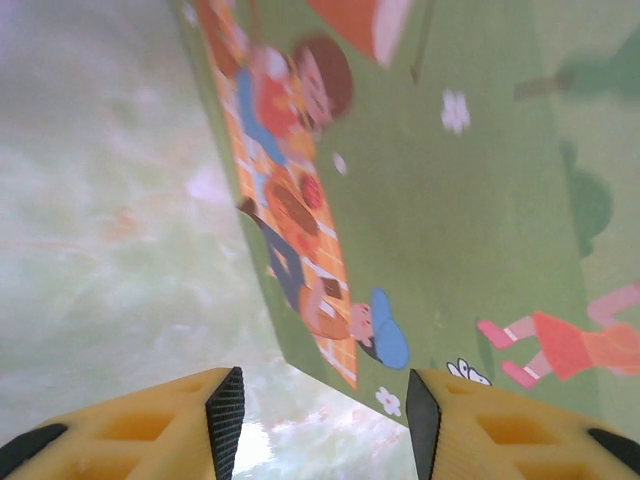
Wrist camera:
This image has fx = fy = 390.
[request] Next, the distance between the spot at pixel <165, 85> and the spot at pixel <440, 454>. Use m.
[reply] approximately 0.183 meters
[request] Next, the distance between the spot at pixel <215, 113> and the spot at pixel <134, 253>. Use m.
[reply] approximately 0.079 meters
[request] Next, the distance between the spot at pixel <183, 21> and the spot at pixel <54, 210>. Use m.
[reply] approximately 0.105 meters
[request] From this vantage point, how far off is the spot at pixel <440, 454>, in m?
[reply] approximately 0.072 meters
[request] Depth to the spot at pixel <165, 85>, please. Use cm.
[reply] approximately 18.2 centimeters
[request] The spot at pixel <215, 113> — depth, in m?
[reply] approximately 0.196 meters
